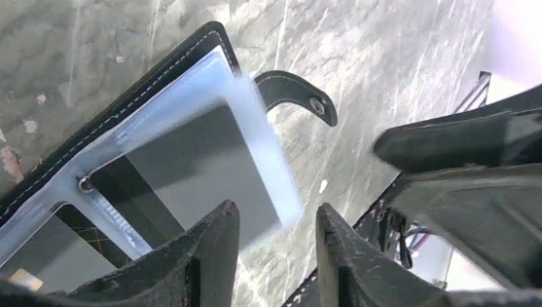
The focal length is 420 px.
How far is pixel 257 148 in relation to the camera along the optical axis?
206mm

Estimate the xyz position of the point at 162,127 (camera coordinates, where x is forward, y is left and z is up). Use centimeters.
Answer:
(15.9, 4.0, 1.0)

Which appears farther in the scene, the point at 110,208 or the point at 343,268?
the point at 110,208

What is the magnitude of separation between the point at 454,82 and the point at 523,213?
0.395 meters

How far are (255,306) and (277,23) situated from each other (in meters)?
0.176

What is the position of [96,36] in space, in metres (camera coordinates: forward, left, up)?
(0.140, 0.056, 0.038)

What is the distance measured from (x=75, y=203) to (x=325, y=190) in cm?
19.5

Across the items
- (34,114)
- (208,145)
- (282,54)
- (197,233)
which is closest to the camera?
(197,233)

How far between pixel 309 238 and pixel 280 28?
0.522ft

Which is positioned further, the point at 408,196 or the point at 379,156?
the point at 379,156

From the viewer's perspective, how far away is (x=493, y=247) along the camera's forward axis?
0.505ft

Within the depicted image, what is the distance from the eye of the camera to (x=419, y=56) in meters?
0.381

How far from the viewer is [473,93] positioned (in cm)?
59.6

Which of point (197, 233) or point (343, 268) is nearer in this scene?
point (343, 268)

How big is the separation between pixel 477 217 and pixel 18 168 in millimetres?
153

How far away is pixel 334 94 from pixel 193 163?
13.1 centimetres

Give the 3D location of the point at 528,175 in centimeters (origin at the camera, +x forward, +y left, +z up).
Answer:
(13.5, -8.6, -0.7)

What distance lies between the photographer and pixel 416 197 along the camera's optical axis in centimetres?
14.4

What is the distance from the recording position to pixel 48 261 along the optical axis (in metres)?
0.137

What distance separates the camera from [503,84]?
0.649 meters

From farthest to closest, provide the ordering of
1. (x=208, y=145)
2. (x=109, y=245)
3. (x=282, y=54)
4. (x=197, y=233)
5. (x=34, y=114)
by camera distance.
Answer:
1. (x=282, y=54)
2. (x=208, y=145)
3. (x=109, y=245)
4. (x=34, y=114)
5. (x=197, y=233)

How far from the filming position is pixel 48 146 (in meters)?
0.137

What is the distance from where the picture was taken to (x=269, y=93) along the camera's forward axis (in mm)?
218
